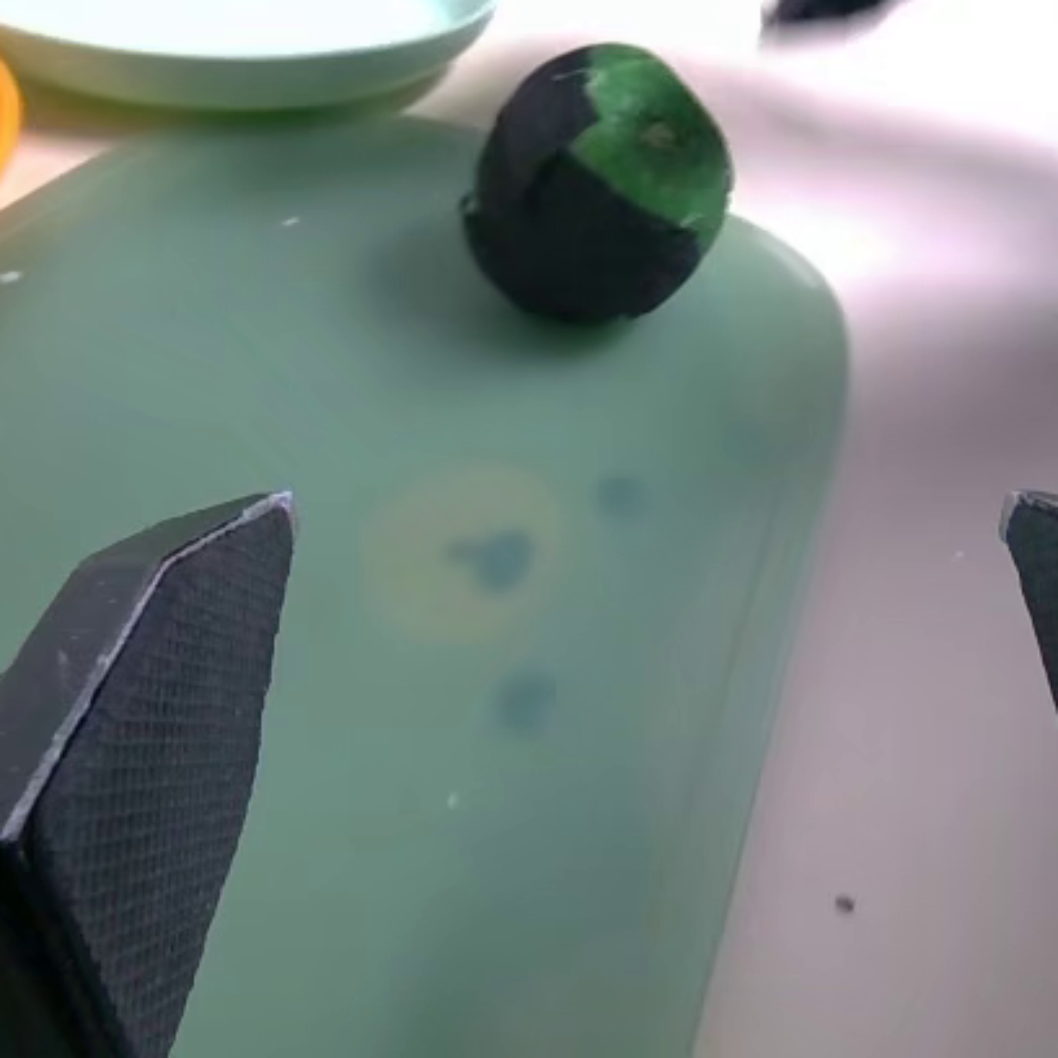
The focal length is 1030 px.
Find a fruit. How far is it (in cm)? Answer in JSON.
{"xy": [596, 179], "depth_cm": 21.4}
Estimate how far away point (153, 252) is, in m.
0.251
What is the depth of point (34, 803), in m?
0.057
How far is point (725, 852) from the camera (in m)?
0.156
